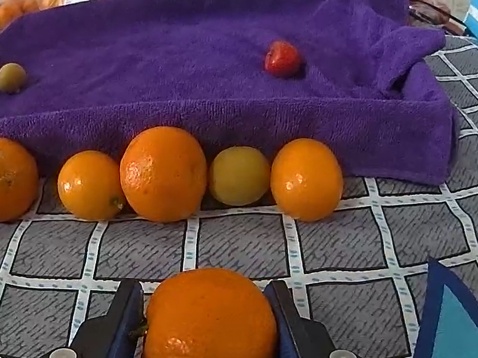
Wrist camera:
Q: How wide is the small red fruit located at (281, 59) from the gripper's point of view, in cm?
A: 2.6 cm
